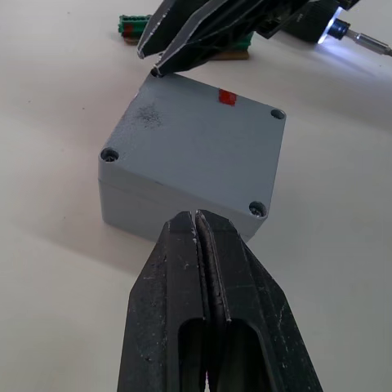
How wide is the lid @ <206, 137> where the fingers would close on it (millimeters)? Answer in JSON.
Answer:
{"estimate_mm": 74}
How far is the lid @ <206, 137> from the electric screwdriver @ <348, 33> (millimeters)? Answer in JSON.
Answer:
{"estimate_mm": 237}
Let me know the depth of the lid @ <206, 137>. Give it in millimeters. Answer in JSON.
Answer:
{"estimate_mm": 146}
